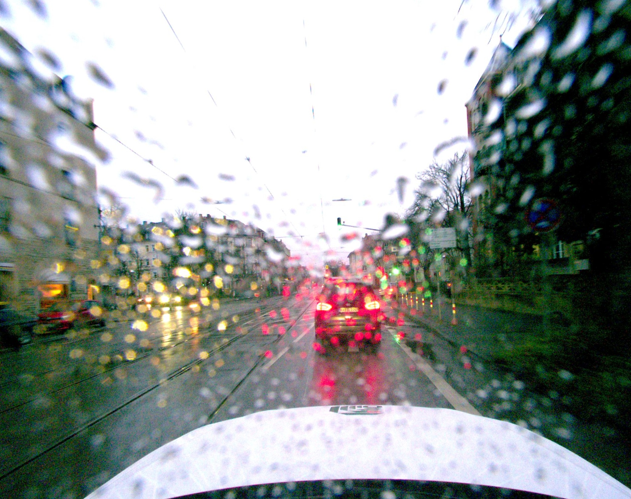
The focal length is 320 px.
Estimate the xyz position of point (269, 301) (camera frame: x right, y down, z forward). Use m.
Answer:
(-4.69, 5.75, 36.22)

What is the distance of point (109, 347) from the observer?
10.2 meters

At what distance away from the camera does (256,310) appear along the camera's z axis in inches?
1422

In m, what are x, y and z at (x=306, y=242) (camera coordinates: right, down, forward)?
(-0.61, -0.72, 37.36)

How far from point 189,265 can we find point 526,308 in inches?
1748

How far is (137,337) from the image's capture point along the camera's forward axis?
1225cm

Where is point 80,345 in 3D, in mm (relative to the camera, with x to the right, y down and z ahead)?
(-7558, 3166, 11295)

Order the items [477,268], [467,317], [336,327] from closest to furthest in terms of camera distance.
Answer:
[336,327], [467,317], [477,268]

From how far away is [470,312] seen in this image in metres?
12.5

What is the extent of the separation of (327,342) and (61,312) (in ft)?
50.0

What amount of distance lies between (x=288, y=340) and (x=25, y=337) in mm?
11802

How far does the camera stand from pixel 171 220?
47057mm

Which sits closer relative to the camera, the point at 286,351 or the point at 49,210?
the point at 286,351

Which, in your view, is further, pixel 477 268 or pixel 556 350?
pixel 477 268

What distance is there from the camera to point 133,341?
36.1 ft

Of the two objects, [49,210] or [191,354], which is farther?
[49,210]

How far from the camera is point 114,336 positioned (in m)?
13.0

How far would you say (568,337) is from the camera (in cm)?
455

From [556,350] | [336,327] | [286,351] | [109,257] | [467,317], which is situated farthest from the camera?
[109,257]

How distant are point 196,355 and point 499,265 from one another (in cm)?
1934

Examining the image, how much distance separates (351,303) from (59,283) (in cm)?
2323

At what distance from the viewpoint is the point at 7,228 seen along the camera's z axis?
21732 millimetres

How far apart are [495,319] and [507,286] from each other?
3.11m
